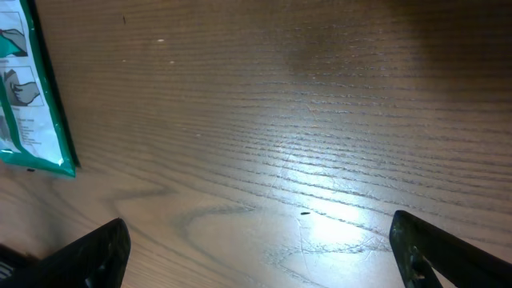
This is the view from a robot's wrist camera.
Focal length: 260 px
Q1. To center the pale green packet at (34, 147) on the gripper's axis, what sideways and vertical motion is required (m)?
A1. left: 0.243; down: 0.051

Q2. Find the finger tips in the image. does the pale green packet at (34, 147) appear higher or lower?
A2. higher

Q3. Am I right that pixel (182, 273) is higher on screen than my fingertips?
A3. no

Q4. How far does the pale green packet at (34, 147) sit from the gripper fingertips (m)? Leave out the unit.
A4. 0.307

